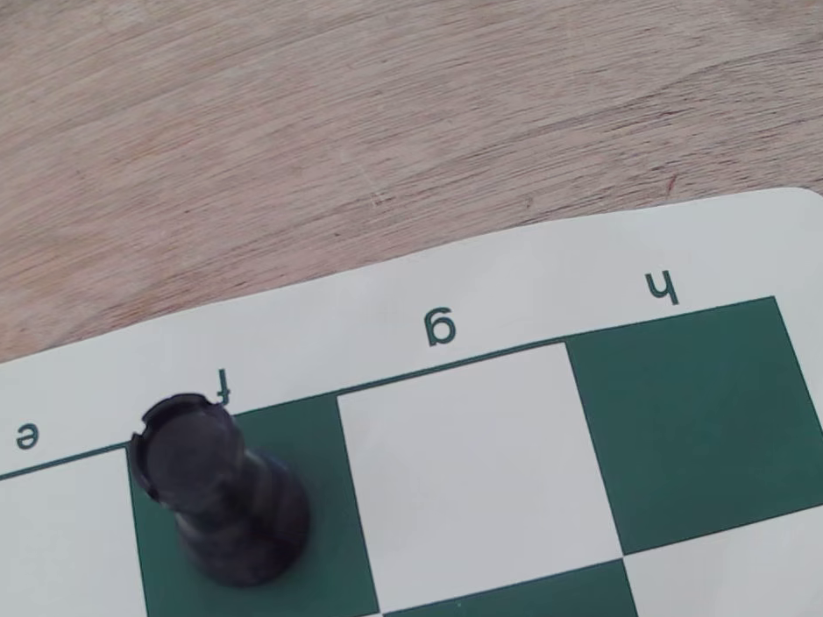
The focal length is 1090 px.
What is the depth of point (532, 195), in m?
0.186
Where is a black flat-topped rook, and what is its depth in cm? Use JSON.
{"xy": [215, 492], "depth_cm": 14.0}
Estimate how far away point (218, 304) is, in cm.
17.9
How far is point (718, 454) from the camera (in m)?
0.169
